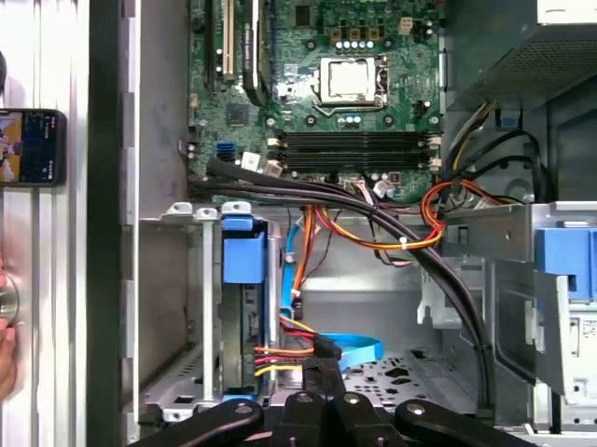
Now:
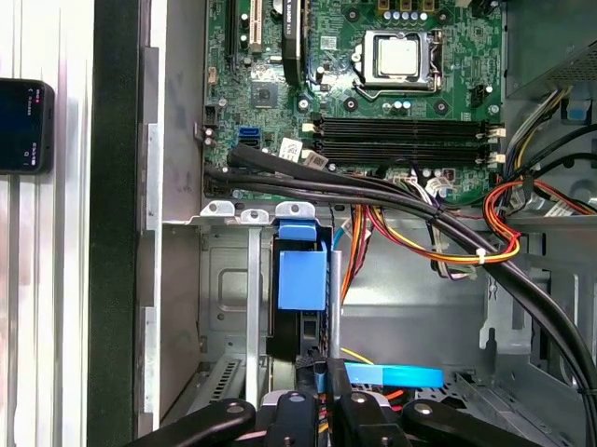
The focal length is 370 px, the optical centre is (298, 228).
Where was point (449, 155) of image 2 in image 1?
[395, 160]
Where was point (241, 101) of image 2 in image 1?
[218, 121]
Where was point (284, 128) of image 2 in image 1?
[255, 142]
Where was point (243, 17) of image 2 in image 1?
[218, 51]
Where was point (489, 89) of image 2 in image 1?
[427, 104]
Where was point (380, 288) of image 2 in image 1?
[343, 277]
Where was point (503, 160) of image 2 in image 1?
[439, 164]
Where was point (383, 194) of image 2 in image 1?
[327, 195]
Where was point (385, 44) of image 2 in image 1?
[338, 68]
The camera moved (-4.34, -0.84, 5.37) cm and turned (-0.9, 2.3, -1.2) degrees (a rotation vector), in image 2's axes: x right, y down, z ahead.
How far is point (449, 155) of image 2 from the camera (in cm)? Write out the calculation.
Same point in image 1: (395, 160)
Lens distortion: small
With the camera's turn undone = (395, 160) rotated by (0.9, -2.3, 1.2) degrees = (381, 157)
Disparity in x = 381 - 449 = -68 px
Pixels from centre = 381 - 298 = 83 px
Depth = (focal length * move right - pixels from centre * move ahead) / disparity = (370 * (-4.34) - 83 * 5.37) / (-68) = (-1605.8 - 445.71) / (-68) = -2051.51 / (-68) = 30.2 cm
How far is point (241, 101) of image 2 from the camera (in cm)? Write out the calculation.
Same point in image 1: (218, 121)
Lens distortion: small
With the camera's turn undone = (218, 121) rotated by (0.9, -2.3, 1.2) degrees = (204, 112)
Disparity in x = 204 - 241 = -37 px
Pixels from centre = 204 - 298 = -94 px
Depth = (focal length * move right - pixels from centre * move ahead) / disparity = (370 * (-4.34) - (-94) * 5.37) / (-37) = (-1605.8 - (-504.78)) / (-37) = -1101.02 / (-37) = 29.8 cm
